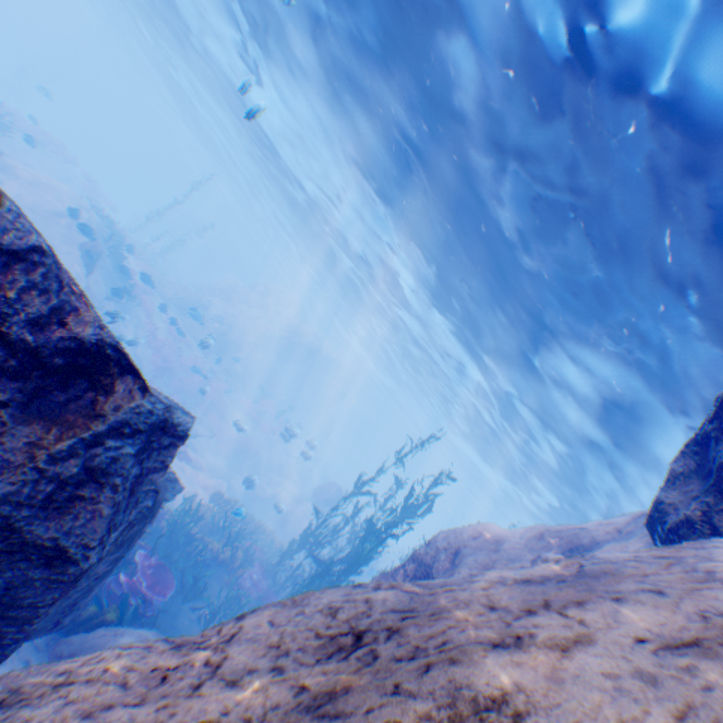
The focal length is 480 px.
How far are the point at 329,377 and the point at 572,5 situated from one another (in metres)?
42.8

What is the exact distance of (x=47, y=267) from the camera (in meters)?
3.36

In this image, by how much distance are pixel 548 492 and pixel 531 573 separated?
2739 centimetres

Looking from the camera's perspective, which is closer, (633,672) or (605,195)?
(633,672)

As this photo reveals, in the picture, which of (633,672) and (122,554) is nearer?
(633,672)

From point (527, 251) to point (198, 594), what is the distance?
11569 mm

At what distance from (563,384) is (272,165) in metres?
23.7

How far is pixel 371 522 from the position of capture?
1444cm

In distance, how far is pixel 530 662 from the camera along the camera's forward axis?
210cm

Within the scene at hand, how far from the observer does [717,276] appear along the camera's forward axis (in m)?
7.52

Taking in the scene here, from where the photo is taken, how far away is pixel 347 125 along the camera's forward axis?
16335 millimetres

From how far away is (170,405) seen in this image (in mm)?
3928

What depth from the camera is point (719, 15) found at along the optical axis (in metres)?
5.00

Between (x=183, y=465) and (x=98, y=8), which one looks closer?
(x=183, y=465)

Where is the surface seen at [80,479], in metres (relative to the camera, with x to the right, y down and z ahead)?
(-1.89, 0.78, 3.55)

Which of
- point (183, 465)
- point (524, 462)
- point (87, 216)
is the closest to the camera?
point (183, 465)

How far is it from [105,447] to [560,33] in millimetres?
8261

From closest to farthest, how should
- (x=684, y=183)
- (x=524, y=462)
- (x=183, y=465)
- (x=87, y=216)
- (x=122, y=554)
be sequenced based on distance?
(x=122, y=554)
(x=684, y=183)
(x=183, y=465)
(x=87, y=216)
(x=524, y=462)

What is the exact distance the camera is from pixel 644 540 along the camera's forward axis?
6299 millimetres

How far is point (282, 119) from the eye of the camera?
72.7 feet

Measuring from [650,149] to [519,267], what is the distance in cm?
603

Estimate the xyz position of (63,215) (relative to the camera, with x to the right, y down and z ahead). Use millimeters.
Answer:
(-13253, -6697, 22566)

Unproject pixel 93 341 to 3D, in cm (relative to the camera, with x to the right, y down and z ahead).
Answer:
(-183, -16, 352)
